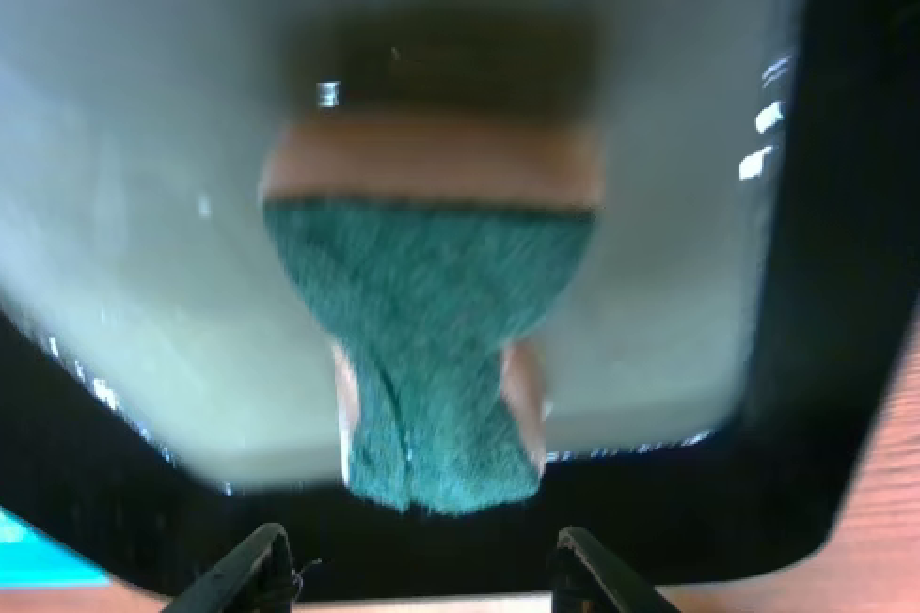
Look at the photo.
Prompt: To aim straight at the green sponge, how far up or down in the gripper frame should the gripper travel? Tell me briefly.
Response: Just 39 millimetres up.

Prompt: Forward distance along the tool axis, fingertips to the green sponge? Tell me briefly.
Response: About 20 millimetres, forward only.

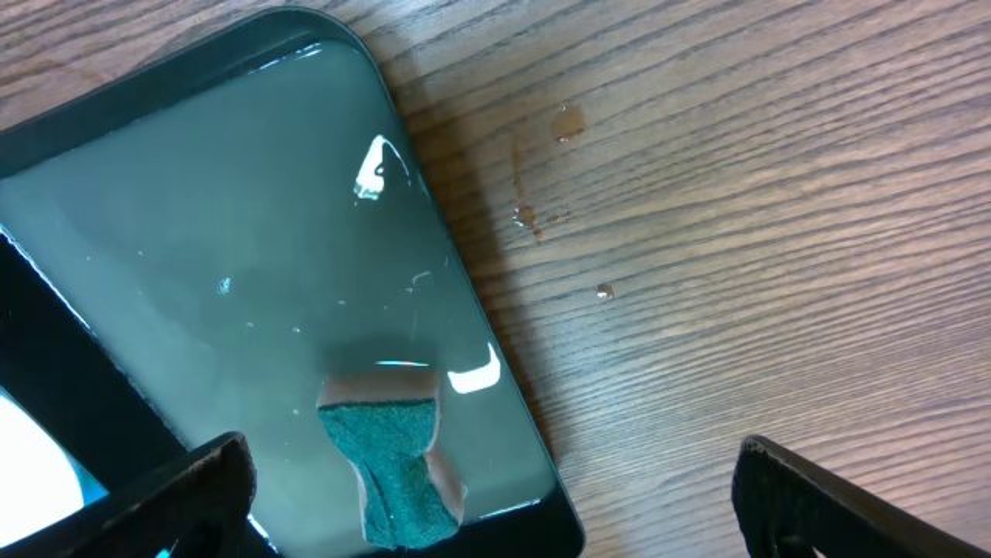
Prompt: Forward distance along the tool axis, fingertips to the green scouring sponge? Tell me briefly.
Response: About 103 millimetres, forward only.

